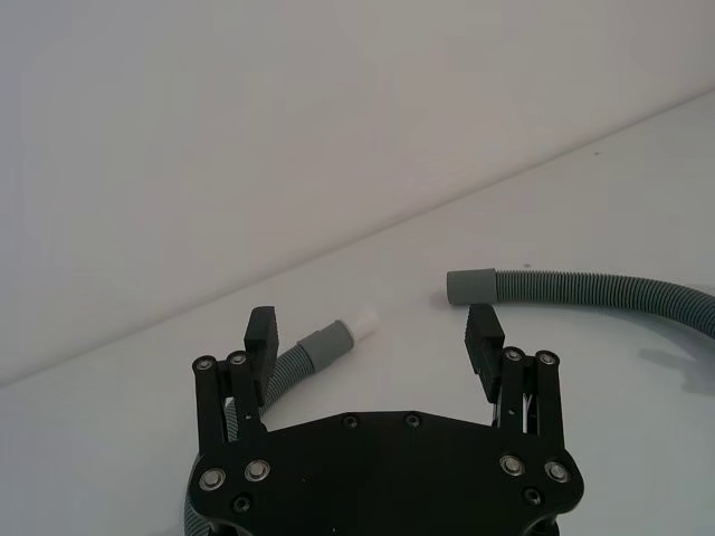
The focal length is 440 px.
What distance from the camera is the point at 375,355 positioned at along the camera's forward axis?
1.092 ft

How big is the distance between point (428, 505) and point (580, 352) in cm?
24.0

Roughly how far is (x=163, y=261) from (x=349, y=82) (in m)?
0.236

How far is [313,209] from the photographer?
1.455ft

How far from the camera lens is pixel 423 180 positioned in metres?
0.486

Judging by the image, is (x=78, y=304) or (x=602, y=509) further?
(x=78, y=304)

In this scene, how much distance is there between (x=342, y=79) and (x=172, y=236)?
0.685ft

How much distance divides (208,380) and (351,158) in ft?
1.080

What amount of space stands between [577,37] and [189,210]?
45.5 cm

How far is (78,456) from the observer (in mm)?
297

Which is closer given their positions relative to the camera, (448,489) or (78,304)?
(448,489)

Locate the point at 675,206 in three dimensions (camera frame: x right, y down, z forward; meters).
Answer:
(0.300, -0.060, 0.409)

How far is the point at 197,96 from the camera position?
0.353 meters

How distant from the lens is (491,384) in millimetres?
153

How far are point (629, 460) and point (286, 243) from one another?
1.085 ft

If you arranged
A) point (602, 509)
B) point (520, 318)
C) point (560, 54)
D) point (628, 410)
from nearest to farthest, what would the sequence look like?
point (602, 509) < point (628, 410) < point (520, 318) < point (560, 54)

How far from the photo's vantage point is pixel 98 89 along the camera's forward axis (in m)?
0.321

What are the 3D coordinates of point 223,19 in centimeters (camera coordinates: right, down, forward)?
(-10.3, -19.5, 33.9)

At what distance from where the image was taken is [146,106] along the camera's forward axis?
340 mm

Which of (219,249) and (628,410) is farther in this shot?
(219,249)

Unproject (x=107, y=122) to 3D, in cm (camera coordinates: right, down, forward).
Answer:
(-19.0, -11.2, 33.2)

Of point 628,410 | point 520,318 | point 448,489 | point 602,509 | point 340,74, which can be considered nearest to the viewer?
point 448,489

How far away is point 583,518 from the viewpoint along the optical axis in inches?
8.35
